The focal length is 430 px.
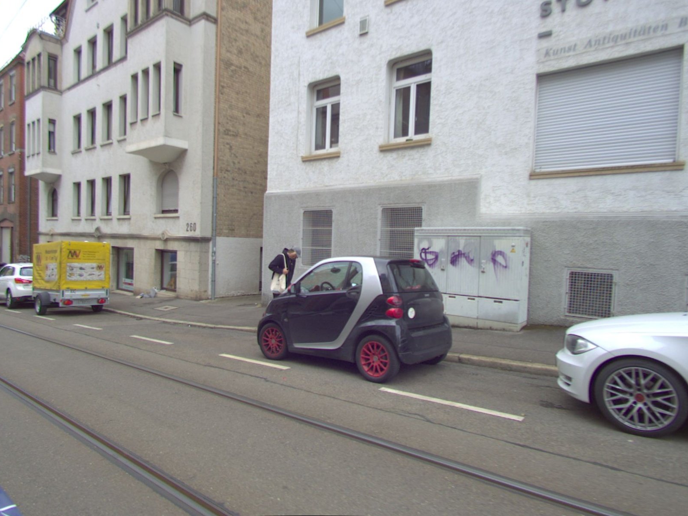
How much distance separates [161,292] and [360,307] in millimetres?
12678

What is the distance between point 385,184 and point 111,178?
13935 millimetres

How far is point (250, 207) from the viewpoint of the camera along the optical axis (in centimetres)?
1570

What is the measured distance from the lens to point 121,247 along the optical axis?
686 inches

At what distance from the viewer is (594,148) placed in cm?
742

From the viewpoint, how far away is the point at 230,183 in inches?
588

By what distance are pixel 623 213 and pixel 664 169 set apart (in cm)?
78

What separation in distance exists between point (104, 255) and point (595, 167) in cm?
1269

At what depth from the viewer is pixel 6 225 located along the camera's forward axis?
27626 mm

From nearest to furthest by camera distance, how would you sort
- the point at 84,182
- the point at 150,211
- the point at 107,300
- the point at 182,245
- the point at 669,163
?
1. the point at 669,163
2. the point at 107,300
3. the point at 182,245
4. the point at 150,211
5. the point at 84,182

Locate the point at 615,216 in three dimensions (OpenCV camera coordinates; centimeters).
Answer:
(428, -63, 711)

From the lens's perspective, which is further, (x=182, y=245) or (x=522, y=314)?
(x=182, y=245)

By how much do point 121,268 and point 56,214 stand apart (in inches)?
334

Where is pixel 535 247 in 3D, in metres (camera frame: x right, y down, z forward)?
(3.34, -0.19, 7.79)

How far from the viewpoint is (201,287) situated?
14.1 metres

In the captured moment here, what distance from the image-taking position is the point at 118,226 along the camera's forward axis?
17539 millimetres

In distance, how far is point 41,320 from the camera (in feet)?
36.5

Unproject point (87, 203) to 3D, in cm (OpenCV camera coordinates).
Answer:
(-1226, -253, 1966)

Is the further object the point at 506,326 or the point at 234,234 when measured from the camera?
the point at 234,234

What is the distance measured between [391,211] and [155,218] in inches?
396

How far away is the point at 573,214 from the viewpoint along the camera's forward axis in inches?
293

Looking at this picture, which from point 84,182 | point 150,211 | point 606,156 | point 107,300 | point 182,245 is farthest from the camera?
point 84,182

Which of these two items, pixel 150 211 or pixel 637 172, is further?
pixel 150 211
